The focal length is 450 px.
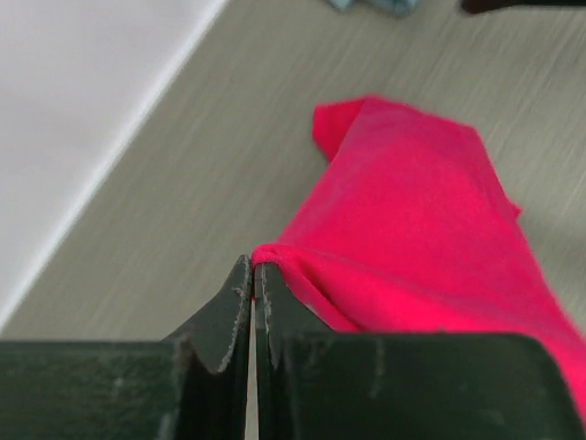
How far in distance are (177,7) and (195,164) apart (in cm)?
20.9

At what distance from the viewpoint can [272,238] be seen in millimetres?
538

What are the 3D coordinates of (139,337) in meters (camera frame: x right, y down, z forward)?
(-0.188, 0.144, 0.544)

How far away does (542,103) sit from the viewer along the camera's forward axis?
0.51 m

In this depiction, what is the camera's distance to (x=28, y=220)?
55.1cm

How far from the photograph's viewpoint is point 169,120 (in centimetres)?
60.6

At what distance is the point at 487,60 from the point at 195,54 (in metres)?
0.38

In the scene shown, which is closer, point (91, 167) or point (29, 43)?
point (29, 43)

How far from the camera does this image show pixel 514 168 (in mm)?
498

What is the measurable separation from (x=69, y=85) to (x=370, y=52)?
365 millimetres

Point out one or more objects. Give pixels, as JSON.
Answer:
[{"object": "cloth", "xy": [414, 245]}]

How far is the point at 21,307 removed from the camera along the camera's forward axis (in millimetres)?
590

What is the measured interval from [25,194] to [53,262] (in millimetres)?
112

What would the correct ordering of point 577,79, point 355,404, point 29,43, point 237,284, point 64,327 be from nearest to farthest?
point 355,404, point 237,284, point 29,43, point 577,79, point 64,327

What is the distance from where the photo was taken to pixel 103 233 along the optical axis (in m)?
0.59

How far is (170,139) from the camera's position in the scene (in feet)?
1.97

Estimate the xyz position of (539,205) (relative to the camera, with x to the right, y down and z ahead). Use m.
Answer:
(0.257, -0.016, 0.484)

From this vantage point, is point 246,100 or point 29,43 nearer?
point 29,43
